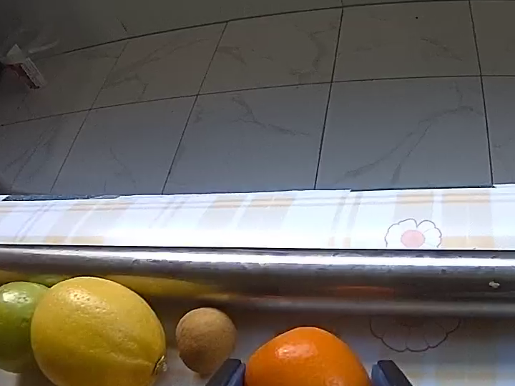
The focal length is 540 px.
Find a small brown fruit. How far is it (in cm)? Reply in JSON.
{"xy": [206, 338], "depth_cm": 21.9}
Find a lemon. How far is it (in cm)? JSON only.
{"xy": [97, 341], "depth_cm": 19.9}
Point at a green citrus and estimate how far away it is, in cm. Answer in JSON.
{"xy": [12, 324], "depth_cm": 22.7}
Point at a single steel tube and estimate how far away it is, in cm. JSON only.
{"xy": [380, 274], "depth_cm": 21.3}
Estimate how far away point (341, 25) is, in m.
1.160
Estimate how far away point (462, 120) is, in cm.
93.2
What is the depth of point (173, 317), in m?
0.248
